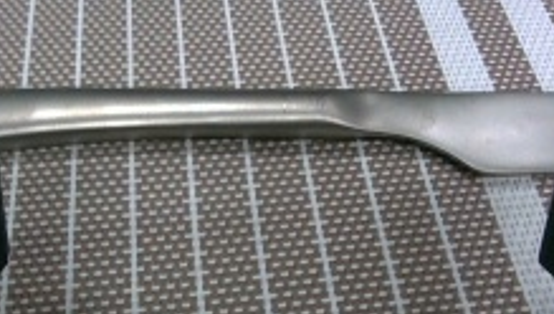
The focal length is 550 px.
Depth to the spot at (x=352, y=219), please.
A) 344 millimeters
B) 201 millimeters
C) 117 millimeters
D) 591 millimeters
C
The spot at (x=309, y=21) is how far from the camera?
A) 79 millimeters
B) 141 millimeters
B
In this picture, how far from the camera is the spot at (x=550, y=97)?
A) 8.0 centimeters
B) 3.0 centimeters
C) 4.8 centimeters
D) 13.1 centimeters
D
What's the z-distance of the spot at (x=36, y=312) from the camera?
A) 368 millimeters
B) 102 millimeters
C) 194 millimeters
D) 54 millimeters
B
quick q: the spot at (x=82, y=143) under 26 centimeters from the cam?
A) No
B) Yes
B
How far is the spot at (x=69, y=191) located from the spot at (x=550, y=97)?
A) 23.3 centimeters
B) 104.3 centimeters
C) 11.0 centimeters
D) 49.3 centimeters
C
